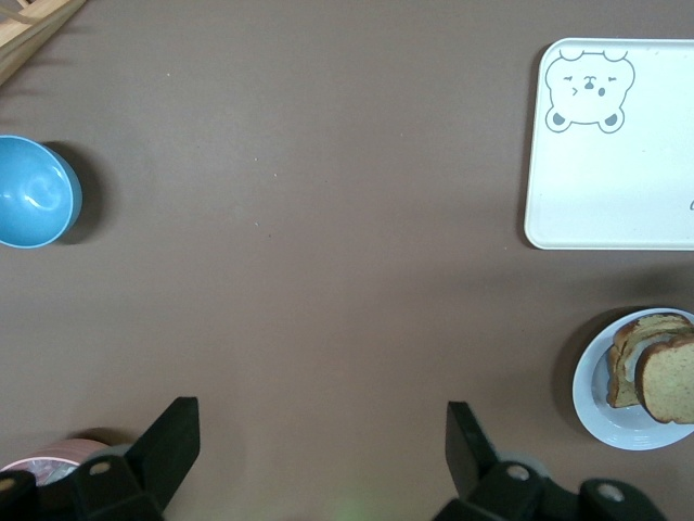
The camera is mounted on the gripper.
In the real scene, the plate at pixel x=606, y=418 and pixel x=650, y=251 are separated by 0.251 m, point to point.
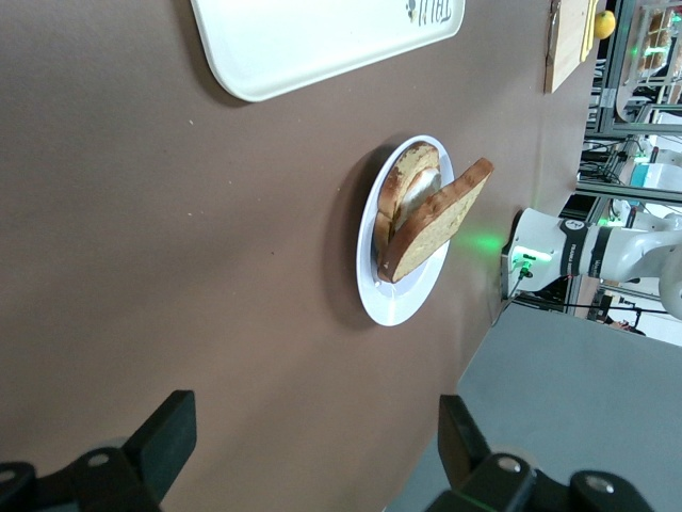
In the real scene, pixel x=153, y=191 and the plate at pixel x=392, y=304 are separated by 0.307 m, point to point.
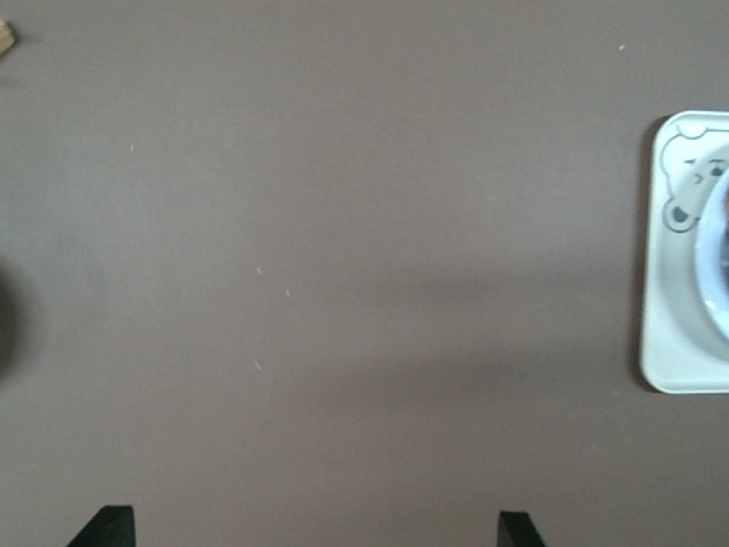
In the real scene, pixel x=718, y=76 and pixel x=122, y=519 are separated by 0.650 m, point to point.
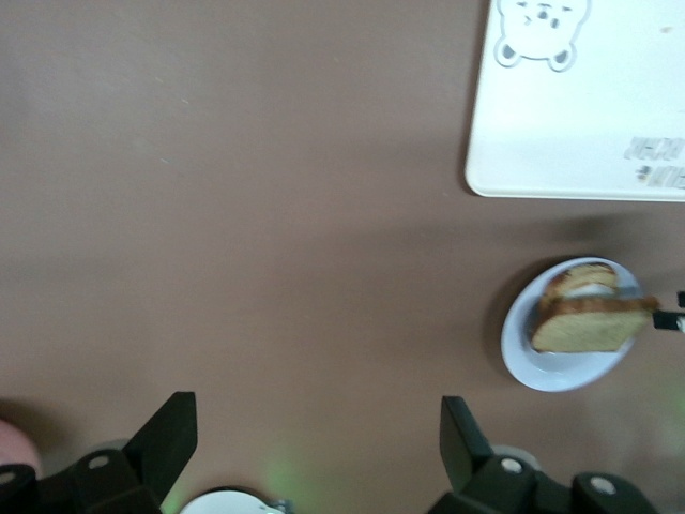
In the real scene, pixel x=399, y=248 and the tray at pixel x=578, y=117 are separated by 0.284 m, point to point.
